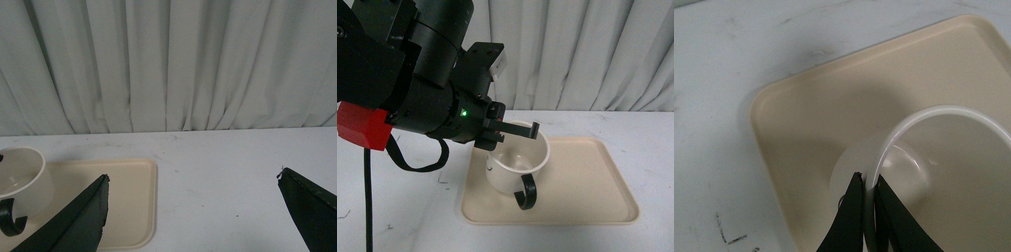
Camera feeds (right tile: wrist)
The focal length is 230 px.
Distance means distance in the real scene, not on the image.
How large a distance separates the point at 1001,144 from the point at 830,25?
0.749ft

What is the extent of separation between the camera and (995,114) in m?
0.250

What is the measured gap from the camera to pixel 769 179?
0.702 ft

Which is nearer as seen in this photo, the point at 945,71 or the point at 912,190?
the point at 912,190

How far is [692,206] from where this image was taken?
0.204 metres

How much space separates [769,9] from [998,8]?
29.1 cm

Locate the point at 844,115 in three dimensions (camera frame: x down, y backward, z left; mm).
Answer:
(-11, -238, -2)

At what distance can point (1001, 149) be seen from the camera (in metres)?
0.110

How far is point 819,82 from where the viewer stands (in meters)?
0.248

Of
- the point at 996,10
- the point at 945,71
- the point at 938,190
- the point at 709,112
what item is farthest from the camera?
the point at 996,10

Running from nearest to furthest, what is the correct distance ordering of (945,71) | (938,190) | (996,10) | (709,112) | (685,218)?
(938,190) < (685,218) < (709,112) < (945,71) < (996,10)

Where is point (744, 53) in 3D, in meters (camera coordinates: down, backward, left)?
(-0.081, -0.256, 0.109)

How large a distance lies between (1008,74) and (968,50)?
5.3 cm

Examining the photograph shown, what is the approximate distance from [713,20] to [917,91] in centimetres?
24.9

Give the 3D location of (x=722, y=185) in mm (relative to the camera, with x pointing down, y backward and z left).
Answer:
(54, -211, 110)

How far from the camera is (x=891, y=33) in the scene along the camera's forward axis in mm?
277

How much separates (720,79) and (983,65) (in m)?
0.295

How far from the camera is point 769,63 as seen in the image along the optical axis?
0.833ft

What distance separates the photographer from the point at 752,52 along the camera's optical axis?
10.13 inches

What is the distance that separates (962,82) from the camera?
260 mm

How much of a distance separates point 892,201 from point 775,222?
157mm

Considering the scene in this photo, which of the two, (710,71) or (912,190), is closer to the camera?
(912,190)

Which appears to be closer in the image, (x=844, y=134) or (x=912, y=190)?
(x=912, y=190)
